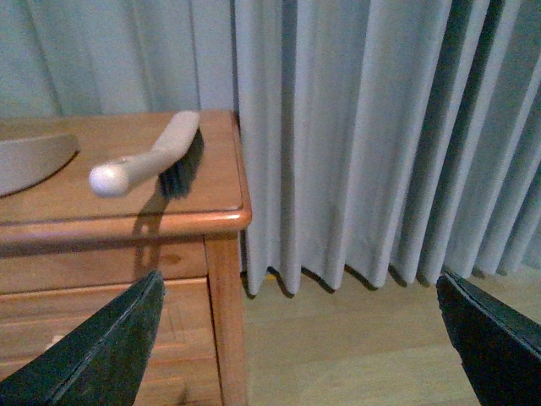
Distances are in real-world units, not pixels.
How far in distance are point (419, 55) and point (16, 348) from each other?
0.831 meters

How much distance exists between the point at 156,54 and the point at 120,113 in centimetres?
14.3

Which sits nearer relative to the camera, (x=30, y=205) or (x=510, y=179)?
(x=30, y=205)

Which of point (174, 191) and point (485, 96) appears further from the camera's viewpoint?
point (485, 96)

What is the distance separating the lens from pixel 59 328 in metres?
0.417

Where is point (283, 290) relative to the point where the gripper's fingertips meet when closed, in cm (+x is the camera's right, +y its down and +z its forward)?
(3.5, 24.3, 97.1)

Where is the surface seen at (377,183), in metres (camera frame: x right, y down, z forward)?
(0.272, -0.060, 0.854)

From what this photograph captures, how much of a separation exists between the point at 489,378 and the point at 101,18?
2.411 ft

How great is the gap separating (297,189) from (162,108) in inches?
13.68

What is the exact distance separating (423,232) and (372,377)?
1.310 ft

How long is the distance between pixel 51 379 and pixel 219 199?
0.322 meters

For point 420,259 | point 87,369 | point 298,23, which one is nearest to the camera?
point 87,369

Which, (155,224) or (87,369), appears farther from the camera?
(155,224)

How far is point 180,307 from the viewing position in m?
0.434

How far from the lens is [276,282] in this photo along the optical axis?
1112 mm

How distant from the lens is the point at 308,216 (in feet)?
2.926

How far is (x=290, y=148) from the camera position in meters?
0.756

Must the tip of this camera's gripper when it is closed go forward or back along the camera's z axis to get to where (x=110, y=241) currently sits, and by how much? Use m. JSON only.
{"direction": "forward", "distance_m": 0.258}

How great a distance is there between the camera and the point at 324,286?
3.569 feet

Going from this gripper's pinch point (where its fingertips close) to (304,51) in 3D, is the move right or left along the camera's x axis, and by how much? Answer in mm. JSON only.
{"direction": "right", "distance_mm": 58}

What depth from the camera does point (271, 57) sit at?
66.1cm

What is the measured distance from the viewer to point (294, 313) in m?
0.998

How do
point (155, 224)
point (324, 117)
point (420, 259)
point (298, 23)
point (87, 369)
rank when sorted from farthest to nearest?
point (420, 259), point (324, 117), point (298, 23), point (155, 224), point (87, 369)

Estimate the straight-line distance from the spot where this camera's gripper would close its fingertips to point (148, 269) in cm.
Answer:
32.4

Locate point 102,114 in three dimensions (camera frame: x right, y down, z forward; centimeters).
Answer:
(-34.8, -19.2, 69.5)

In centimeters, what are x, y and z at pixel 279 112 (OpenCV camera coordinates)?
(2.0, -20.6, 73.1)

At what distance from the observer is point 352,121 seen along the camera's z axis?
2.373ft
